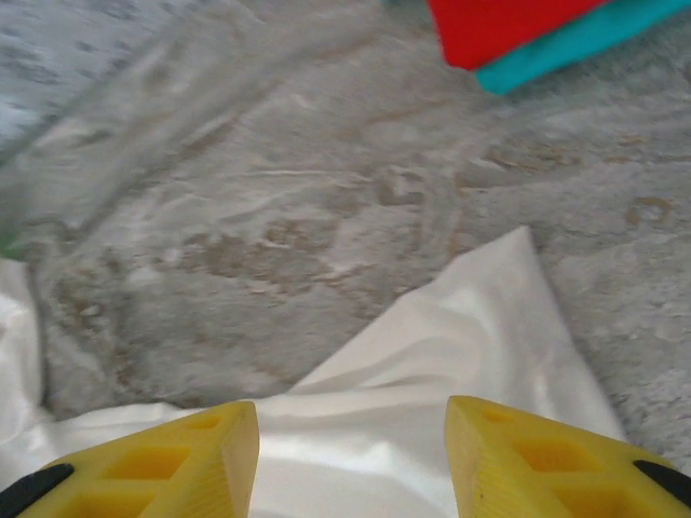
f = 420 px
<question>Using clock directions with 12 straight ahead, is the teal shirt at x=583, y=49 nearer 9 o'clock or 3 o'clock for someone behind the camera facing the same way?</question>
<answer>3 o'clock</answer>
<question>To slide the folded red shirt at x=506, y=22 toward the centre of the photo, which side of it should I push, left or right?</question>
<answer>Right</answer>
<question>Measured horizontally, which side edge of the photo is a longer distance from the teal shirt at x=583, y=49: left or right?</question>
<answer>Left</answer>
